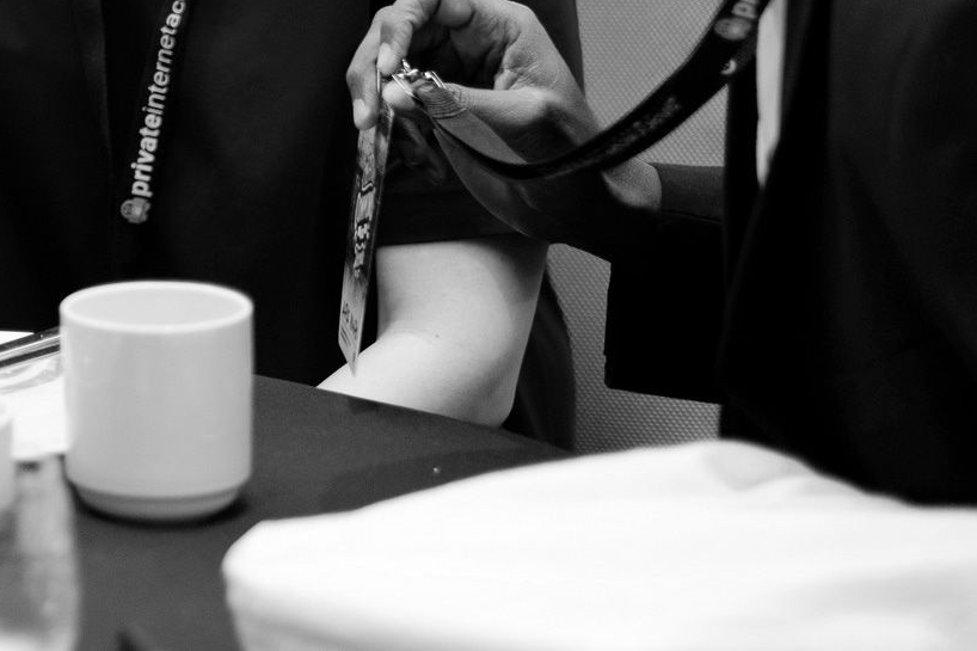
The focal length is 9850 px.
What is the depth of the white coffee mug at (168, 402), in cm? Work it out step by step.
Edges: (156, 281), (156, 520)
Real span ~ 10.2 cm
Apparent span = 520 - 281 = 239 px
Depth = focal length * real span / apparent span = 9850 * 10.2 / 239 = 420.4 cm
